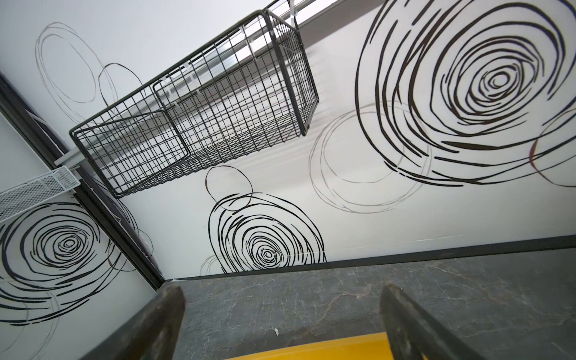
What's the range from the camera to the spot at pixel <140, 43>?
About 36.3 cm
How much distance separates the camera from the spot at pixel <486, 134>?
About 29.2 cm
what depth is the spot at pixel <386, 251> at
About 41.5 cm
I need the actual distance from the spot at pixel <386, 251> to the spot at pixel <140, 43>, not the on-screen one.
About 60.0 cm
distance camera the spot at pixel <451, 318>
About 27.4 cm
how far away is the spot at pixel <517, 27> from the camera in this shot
About 23.9 cm
